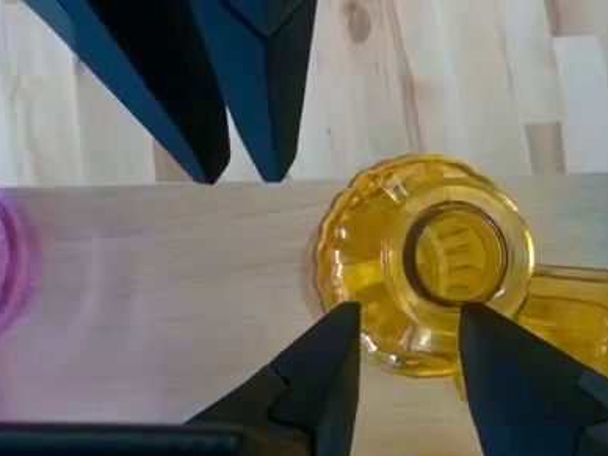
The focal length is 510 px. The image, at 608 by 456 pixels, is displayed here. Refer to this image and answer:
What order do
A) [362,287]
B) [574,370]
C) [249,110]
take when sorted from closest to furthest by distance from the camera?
[574,370], [249,110], [362,287]

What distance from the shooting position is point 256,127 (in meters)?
0.10

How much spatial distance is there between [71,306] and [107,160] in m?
0.17

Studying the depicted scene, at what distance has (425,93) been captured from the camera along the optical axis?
0.37 meters

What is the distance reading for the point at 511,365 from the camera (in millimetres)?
74

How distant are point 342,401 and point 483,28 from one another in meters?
0.38

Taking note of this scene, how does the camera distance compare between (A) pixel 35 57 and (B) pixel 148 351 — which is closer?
(B) pixel 148 351

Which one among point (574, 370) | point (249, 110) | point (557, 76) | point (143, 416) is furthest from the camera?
point (557, 76)

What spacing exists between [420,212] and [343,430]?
55mm

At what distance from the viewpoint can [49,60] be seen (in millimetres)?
358

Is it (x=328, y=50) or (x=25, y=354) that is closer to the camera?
(x=25, y=354)

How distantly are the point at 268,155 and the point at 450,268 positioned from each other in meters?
0.05

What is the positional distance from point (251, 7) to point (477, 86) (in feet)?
1.11

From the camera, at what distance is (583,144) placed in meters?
0.37

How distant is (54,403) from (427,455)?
14.0 centimetres

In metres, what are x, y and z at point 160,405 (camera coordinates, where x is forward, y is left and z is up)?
(0.194, 0.052, -0.065)

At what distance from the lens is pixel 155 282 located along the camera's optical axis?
0.20 meters

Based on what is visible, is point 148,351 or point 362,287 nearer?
point 362,287

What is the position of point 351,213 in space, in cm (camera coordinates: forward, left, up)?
(12.4, -1.2, 0.3)

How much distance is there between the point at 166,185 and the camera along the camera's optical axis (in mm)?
206

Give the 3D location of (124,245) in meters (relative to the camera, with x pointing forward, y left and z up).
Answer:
(0.202, 0.067, -0.007)

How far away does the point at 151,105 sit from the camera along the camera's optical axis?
99 millimetres

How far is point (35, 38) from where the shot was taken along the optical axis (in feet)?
1.18
